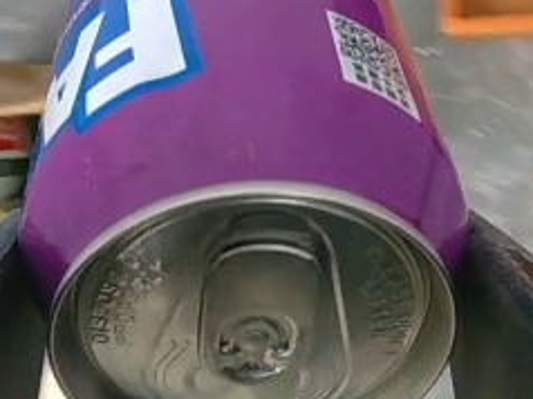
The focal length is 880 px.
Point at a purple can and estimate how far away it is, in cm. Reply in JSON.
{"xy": [247, 220], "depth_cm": 10.6}
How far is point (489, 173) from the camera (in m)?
0.47
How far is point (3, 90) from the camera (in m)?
0.39
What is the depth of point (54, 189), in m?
0.11
